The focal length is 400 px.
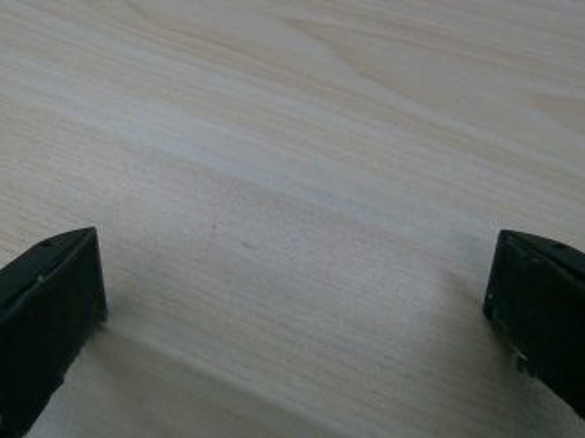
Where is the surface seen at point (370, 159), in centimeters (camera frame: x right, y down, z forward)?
(2.3, -1.8, 11.9)

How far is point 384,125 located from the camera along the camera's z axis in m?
0.126

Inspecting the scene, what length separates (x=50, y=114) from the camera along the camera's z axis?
119 mm

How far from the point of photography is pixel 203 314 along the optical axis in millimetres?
95

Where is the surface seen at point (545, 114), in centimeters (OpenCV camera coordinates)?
(7.9, -3.3, 13.2)

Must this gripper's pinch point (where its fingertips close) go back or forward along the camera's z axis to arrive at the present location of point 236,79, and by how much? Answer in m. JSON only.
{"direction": "forward", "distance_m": 0.018}

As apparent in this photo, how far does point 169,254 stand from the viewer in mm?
102

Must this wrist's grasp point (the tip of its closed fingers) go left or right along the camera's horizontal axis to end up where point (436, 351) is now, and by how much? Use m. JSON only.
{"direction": "right", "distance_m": 0.034}

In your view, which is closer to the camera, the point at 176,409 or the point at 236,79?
the point at 176,409

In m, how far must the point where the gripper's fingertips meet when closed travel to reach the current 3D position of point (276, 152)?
0.027

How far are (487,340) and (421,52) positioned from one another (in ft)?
0.319

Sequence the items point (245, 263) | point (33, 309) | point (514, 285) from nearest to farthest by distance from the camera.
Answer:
point (33, 309), point (514, 285), point (245, 263)

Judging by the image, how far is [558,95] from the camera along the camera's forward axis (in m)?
0.136

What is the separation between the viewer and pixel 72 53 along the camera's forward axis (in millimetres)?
132

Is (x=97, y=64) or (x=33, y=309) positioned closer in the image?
(x=33, y=309)

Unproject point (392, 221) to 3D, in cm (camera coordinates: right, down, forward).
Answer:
(2.7, 0.1, 11.1)

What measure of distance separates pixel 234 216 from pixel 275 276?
0.020m

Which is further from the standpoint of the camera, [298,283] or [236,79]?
[236,79]

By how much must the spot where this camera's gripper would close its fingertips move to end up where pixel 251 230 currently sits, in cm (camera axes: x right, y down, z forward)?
(-1.0, -0.3, -0.6)

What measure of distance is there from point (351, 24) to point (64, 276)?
12.9 cm

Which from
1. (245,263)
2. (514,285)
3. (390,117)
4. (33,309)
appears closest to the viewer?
(33,309)

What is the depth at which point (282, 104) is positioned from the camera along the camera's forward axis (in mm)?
127

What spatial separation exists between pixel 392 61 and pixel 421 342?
9.3 cm

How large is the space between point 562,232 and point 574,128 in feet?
0.127

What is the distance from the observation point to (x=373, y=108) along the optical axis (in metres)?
0.128

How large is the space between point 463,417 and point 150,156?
10.4cm

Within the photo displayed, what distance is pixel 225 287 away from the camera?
0.324 feet
